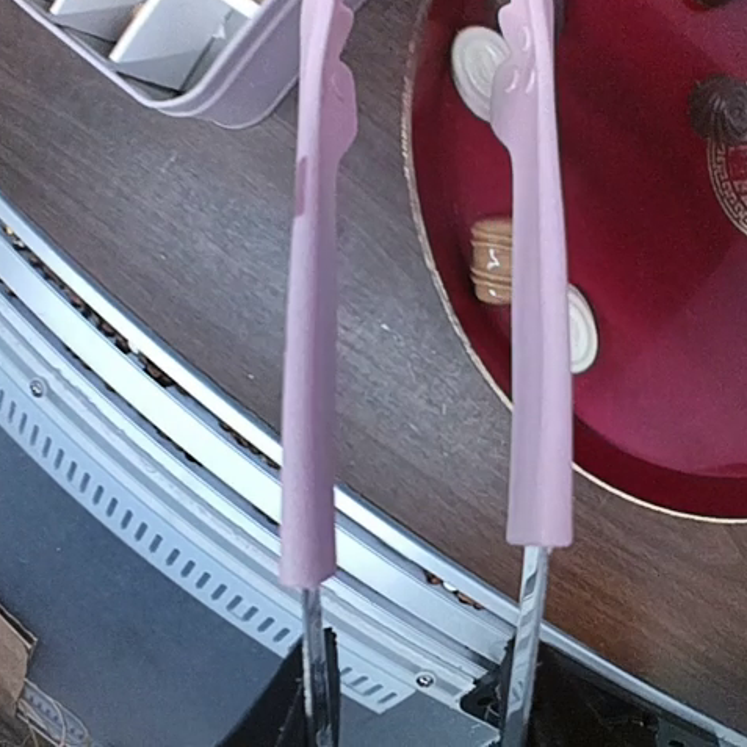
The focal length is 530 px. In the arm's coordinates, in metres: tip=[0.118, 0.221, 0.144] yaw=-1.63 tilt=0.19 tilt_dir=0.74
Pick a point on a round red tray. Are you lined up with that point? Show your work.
Round red tray: pixel (738, 270)
Spot straight below the gripper: (461, 406)
Offset right in the image: about 0.116 m
Offset up in the image: about 0.062 m
Image right, in the arm's axes = (cos(yaw), sin(yaw)) = (cos(-1.63), sin(-1.63)) = (-0.059, -0.998)
Image up, in the arm's axes = (-sin(yaw), cos(yaw)) = (0.998, -0.059)
Move = offset right * image right + offset up * image up = 0.116 * (-0.059, -0.998) + 0.062 * (0.998, -0.059) = (0.055, -0.119) m
Goal = tip + move = (0.118, 0.221) + (0.055, -0.119) = (0.173, 0.102) m
Length of the move = sqrt(0.055^2 + (-0.119)^2) = 0.131 m
Lined up (within 0.02 m)? 0.131 >= 0.02, so no
